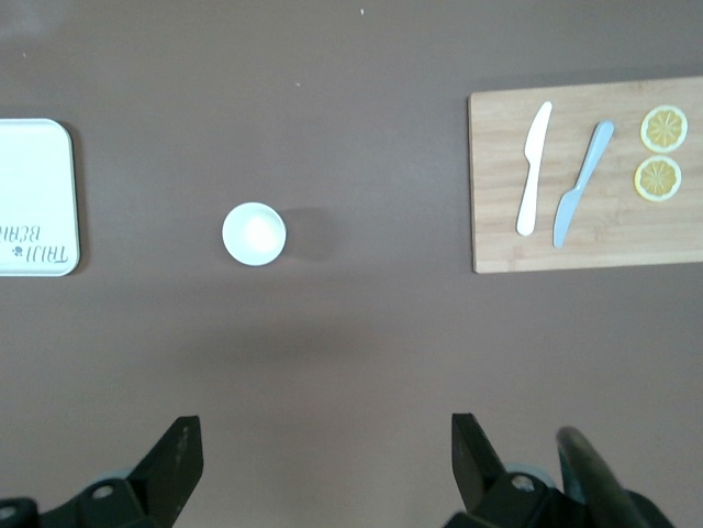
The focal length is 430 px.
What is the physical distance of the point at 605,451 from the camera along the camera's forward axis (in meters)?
0.609

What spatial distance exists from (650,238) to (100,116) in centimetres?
77.5

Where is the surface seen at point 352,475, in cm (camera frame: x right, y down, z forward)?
(-0.3, 31.3, 63.0)

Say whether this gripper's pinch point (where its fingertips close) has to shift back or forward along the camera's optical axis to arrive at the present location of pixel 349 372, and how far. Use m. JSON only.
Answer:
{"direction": "forward", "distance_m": 0.450}

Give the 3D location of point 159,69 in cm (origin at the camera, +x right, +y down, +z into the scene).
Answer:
(-26.8, -27.0, 58.1)

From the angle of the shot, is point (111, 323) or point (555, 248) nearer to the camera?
point (555, 248)

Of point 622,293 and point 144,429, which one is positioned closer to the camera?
point 622,293

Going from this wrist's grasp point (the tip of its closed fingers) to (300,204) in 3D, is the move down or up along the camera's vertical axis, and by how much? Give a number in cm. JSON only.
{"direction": "up", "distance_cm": 14.6}

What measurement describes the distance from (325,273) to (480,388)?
27.6 cm

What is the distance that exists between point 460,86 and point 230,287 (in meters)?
0.422

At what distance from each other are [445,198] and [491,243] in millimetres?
87

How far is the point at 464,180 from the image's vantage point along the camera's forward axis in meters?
0.579

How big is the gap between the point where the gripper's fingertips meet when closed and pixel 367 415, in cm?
48.3

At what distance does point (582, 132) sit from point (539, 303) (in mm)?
233

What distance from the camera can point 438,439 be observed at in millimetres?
618

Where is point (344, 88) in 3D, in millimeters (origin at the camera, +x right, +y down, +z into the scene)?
(-13, -240, 573)

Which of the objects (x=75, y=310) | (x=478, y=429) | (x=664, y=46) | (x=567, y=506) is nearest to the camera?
(x=567, y=506)

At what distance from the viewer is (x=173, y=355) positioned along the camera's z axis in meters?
0.624

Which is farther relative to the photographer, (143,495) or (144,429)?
(144,429)

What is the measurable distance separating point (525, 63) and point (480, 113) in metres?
0.093

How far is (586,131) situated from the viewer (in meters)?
0.551

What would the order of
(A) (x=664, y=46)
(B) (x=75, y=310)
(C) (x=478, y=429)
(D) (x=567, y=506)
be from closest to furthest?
(D) (x=567, y=506), (C) (x=478, y=429), (A) (x=664, y=46), (B) (x=75, y=310)

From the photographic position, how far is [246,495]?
64.1 cm

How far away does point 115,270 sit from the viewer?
0.615 metres

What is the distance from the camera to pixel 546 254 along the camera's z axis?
1.874 ft

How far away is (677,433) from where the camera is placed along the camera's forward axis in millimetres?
602

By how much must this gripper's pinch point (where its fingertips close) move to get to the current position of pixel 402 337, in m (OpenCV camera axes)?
(0.080, 0.042, 0.442)
